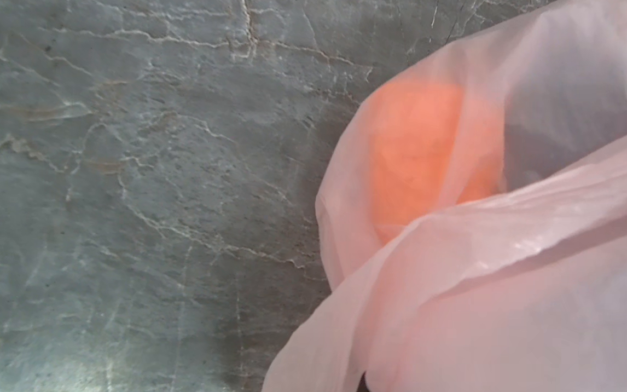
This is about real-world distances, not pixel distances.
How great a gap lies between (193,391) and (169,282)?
33mm

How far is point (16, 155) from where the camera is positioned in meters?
0.120

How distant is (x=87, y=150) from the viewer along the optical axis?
0.123m

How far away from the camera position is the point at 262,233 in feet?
0.434

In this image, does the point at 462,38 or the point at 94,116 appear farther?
the point at 462,38

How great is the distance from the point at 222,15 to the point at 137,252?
3.01 inches

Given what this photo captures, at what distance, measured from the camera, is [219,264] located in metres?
0.129

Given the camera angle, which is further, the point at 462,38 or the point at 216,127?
the point at 462,38

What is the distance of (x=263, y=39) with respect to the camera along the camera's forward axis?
134mm

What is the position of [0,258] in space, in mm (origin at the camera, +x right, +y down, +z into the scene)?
(-82, 16, 119)

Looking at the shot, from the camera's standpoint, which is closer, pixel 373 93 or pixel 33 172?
pixel 33 172

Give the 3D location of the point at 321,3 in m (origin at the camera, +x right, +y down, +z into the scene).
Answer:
(0.004, -0.067, 0.138)

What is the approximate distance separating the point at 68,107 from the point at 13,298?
0.168 feet

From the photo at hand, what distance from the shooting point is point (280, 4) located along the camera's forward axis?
0.135 metres

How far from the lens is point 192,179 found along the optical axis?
0.421ft

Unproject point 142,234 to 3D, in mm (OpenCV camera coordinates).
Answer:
(-50, 11, 125)

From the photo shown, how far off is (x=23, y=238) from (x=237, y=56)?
7.8cm

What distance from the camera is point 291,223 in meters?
0.134

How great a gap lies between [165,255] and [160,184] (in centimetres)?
2.1

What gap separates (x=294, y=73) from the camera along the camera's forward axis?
13.5 cm
